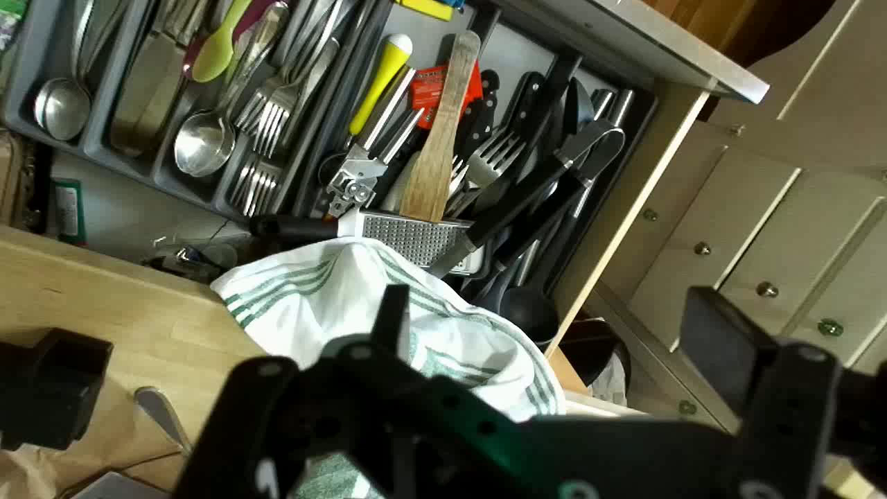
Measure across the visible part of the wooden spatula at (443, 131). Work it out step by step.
True size ≈ 20.7 cm
Edge pixels: (419, 218), (472, 32)
Size in pixels = √((472 - 419)² + (218 - 32)²) = 193 px
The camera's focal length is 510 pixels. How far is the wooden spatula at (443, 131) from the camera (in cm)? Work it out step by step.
Depth = focal length × true size / size in pixels = 510 × 20.7 / 193 = 54.7 cm
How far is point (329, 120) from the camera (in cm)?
53.3
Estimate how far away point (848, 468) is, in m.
0.79
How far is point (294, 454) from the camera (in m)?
0.11
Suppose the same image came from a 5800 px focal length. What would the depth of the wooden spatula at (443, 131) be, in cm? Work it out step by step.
Depth = focal length × true size / size in pixels = 5800 × 20.7 / 193 = 622.1 cm
